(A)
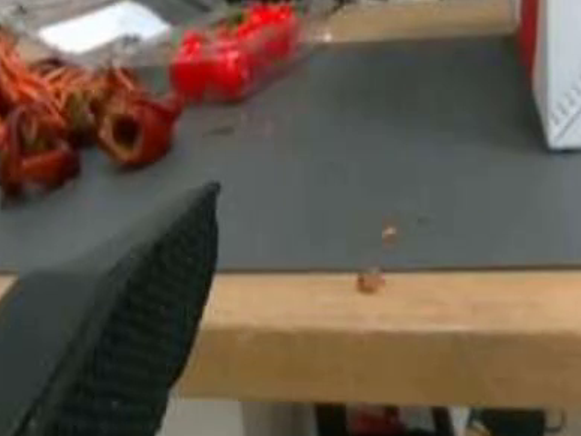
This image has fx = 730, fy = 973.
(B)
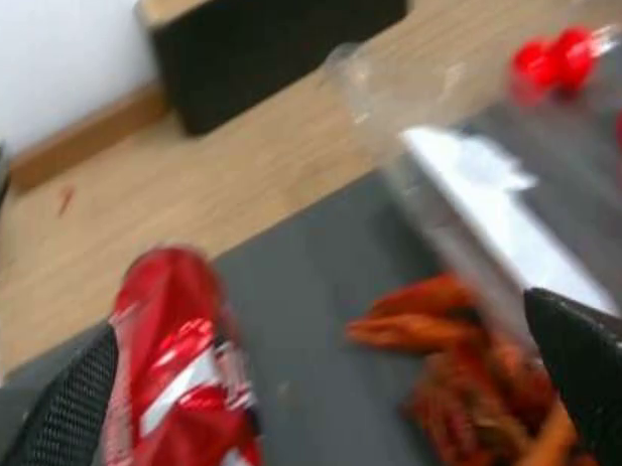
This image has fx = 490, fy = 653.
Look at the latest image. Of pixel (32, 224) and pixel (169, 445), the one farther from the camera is pixel (32, 224).
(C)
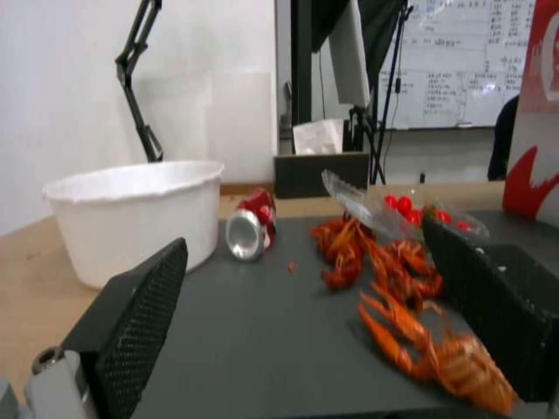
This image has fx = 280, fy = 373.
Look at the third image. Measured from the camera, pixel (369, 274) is 331 mm away.
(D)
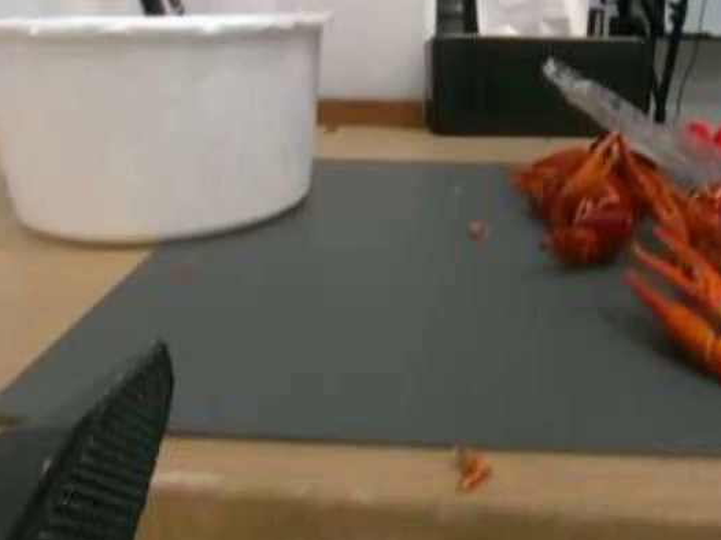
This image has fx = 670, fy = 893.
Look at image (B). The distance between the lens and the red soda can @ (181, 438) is 187 mm.
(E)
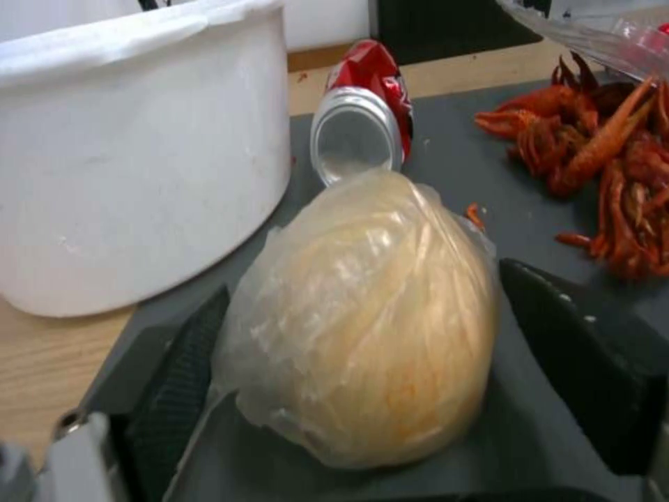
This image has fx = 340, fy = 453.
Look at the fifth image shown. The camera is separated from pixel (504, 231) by 187 mm.
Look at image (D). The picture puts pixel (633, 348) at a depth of 249 mm.
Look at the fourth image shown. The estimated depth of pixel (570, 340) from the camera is 255 mm.
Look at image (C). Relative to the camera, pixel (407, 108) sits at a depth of 2348 mm.
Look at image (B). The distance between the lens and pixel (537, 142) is 298 mm.
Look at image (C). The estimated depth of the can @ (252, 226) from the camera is 358 mm.
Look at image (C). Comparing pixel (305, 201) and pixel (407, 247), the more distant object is pixel (305, 201).
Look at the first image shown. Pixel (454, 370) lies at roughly 220 mm from the camera.
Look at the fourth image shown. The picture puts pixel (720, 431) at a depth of 196 mm.
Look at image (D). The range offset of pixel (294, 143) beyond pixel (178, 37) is 73 mm.
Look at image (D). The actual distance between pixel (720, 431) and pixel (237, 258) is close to 232 mm.
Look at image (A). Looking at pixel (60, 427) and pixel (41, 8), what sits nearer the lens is pixel (60, 427).
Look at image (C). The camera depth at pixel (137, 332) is 82 mm.
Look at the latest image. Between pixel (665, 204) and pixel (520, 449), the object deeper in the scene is pixel (665, 204).
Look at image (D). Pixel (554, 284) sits 309 mm from the camera.
